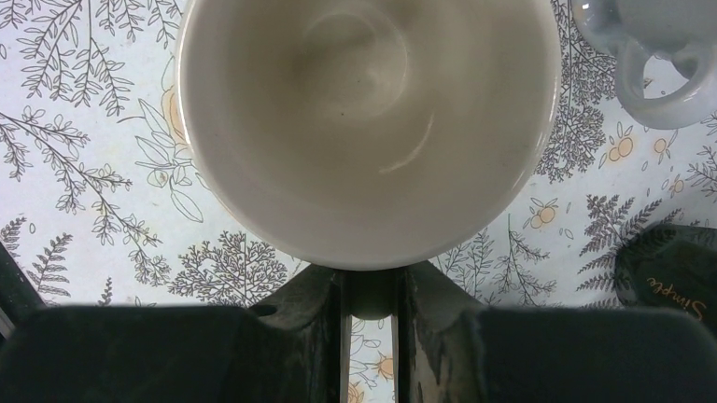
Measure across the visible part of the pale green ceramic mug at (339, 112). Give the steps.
Physical span ≈ 7.8 cm
Endpoints: (180, 112), (555, 112)
Span in the image = 555 - 180 = 375 px
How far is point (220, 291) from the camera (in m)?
0.216
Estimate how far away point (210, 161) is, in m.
0.086
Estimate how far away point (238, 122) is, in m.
0.097
